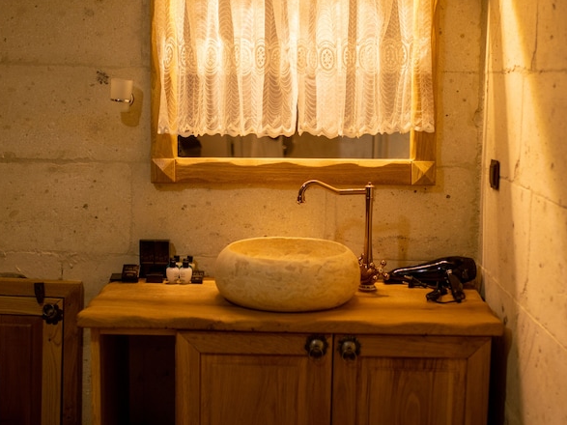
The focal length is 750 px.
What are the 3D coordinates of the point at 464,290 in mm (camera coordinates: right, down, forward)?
(631, 271, 2653)

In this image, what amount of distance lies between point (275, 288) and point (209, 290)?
40 cm

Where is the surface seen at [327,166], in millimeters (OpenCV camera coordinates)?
(163, -169, 2759)

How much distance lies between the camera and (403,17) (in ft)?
8.59

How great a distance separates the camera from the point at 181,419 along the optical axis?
2.38 m

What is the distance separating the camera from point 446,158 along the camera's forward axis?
2777mm

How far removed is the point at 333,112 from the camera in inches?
104

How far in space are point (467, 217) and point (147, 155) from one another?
121cm

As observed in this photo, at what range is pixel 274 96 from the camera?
2.66 meters

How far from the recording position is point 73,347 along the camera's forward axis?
285 cm

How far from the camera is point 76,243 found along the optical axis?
2828 mm

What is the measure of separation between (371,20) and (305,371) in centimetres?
122

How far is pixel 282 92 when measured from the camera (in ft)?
8.71

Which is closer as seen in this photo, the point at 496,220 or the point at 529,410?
the point at 529,410

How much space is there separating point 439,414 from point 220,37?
1462 mm

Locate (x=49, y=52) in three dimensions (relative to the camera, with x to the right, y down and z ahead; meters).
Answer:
(-0.86, -0.59, 2.74)

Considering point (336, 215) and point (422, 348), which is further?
point (336, 215)

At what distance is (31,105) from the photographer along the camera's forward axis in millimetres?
2769

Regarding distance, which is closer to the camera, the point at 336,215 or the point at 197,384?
the point at 197,384

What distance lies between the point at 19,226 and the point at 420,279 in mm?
1502

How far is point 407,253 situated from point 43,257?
137cm
